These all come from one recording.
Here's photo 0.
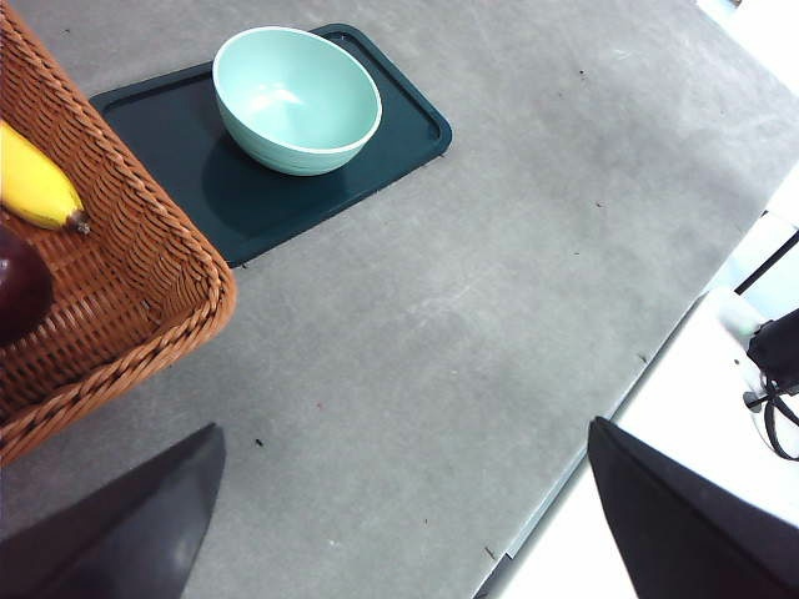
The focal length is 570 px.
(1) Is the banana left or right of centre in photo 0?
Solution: left
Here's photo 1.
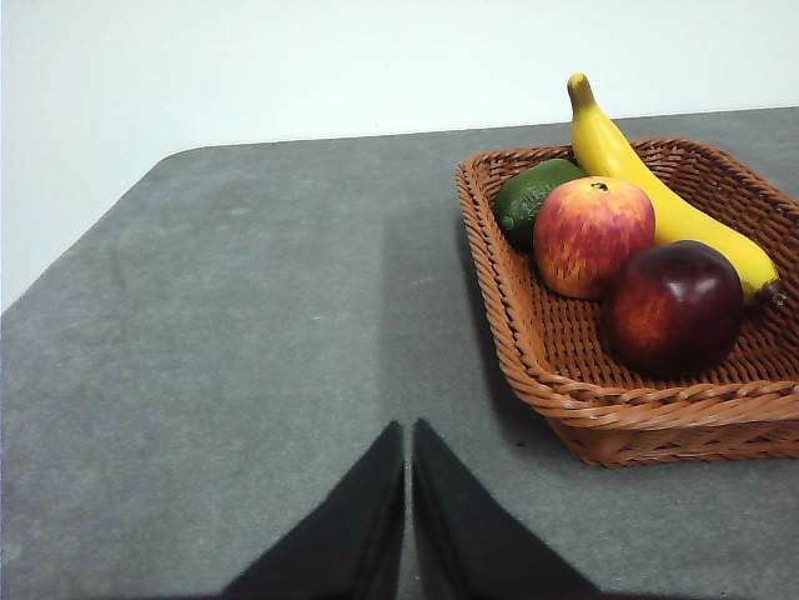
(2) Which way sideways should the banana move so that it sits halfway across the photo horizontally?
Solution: left
